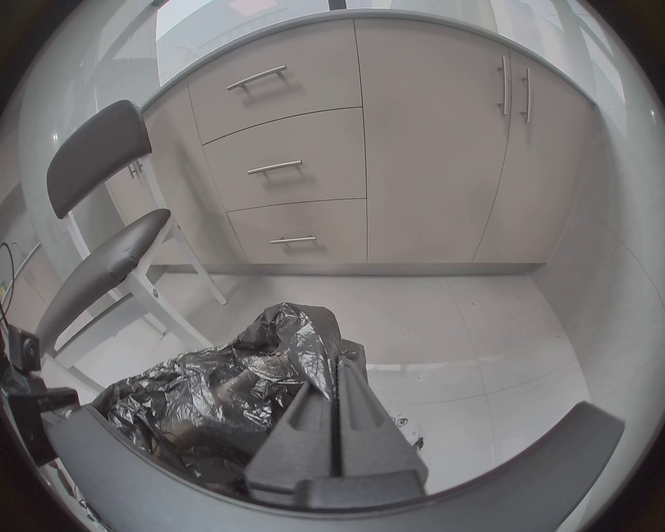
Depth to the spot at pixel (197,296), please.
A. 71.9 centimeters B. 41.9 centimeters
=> A.
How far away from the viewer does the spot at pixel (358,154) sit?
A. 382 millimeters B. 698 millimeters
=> A.
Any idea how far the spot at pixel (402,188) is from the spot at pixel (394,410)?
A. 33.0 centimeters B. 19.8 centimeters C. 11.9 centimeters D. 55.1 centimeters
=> D.
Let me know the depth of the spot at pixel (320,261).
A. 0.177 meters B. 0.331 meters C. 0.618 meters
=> C.
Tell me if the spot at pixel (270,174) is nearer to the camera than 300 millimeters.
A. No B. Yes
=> A.
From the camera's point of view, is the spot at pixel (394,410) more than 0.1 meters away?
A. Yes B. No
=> A.
